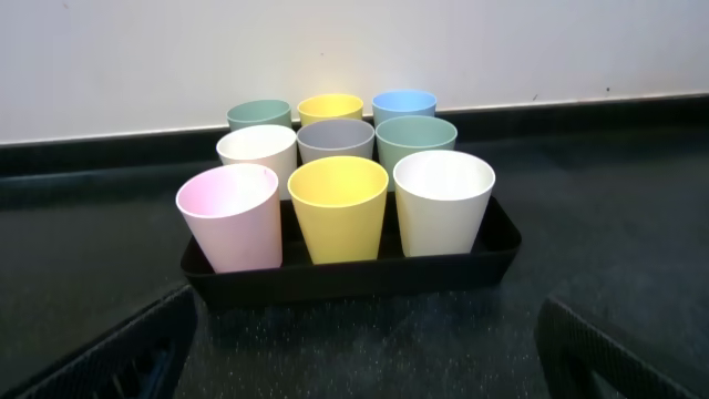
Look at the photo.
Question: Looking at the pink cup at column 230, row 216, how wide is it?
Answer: 6.5 cm.

